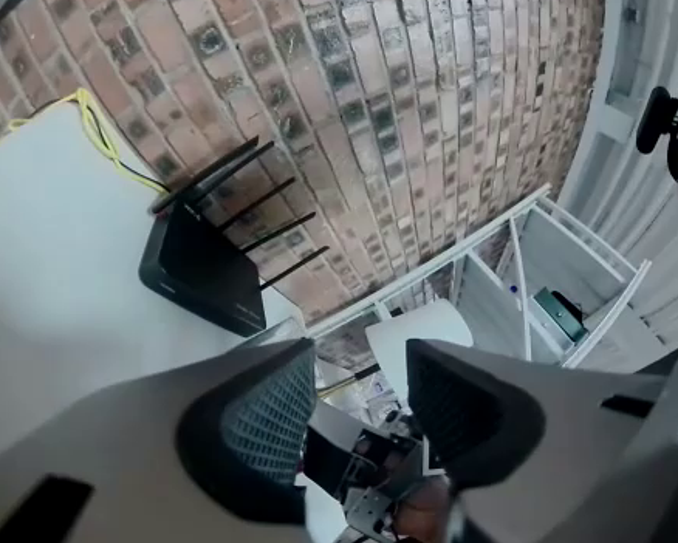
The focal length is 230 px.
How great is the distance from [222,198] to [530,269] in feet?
5.20

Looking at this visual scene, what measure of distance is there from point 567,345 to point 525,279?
782 millimetres

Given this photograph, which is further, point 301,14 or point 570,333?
point 570,333

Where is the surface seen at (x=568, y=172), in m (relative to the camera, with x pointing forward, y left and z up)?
(0.958, -1.416, 0.538)

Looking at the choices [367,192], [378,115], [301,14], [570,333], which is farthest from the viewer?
[570,333]

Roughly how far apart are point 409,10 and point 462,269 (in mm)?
1056

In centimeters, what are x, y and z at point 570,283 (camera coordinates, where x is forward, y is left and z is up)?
(89.5, -117.0, -12.8)

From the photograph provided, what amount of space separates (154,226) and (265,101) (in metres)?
0.29

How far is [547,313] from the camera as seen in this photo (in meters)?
0.71

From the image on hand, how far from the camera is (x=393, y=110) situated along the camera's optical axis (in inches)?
16.69

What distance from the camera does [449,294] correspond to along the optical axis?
1.42 meters

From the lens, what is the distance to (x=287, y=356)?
0.09m

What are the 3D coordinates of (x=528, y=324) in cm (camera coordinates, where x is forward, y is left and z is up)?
(66.6, -63.3, -21.0)

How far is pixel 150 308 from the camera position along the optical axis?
0.28m

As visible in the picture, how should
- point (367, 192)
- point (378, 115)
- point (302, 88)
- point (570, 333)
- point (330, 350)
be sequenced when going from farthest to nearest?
1. point (330, 350)
2. point (570, 333)
3. point (367, 192)
4. point (378, 115)
5. point (302, 88)

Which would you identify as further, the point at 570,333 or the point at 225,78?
the point at 570,333

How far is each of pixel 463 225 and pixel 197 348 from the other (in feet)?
3.15

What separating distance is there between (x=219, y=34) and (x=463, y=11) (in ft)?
1.66

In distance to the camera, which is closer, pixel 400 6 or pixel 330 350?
pixel 400 6

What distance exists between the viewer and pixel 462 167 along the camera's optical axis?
0.63 metres

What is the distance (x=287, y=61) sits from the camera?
295 mm

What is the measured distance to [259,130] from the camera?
0.38m

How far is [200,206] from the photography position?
45.6 cm
